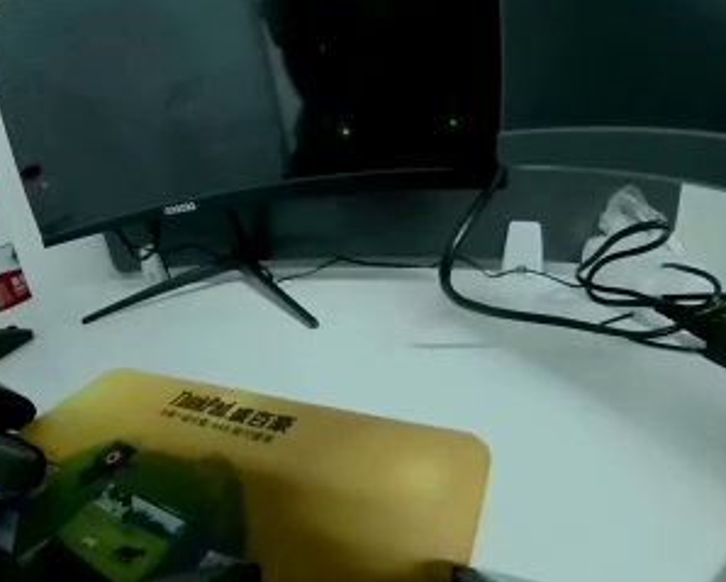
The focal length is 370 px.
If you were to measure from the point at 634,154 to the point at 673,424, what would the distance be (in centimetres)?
13.3

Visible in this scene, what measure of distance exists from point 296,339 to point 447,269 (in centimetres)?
13.9

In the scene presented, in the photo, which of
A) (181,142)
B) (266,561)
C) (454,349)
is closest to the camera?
(266,561)

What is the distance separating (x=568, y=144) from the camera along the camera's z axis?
5.49 inches

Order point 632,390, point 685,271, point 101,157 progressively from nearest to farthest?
point 632,390 < point 685,271 < point 101,157

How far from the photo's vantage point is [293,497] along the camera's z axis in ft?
0.417

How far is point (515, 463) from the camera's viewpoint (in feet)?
0.449

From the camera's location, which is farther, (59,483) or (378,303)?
(378,303)

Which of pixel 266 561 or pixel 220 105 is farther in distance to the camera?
pixel 220 105

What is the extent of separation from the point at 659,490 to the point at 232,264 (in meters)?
0.455

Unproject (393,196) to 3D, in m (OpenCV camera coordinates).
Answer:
(0.033, -0.103, 0.410)

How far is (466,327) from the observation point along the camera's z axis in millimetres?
275

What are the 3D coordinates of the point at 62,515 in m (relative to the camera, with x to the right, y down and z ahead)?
(-0.140, 0.093, 0.117)

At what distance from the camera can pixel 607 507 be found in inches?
4.25

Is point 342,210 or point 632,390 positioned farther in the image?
point 342,210

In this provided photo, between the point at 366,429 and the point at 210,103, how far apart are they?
0.311 meters

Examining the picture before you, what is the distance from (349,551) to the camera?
0.102m

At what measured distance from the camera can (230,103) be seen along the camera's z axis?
31.2 cm

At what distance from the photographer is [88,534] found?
0.107m

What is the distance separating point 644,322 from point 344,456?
26.8cm

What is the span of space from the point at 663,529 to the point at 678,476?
0.035 m

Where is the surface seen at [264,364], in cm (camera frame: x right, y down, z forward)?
(-6.8, 4.9, 24.5)

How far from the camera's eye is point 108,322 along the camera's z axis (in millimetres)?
383
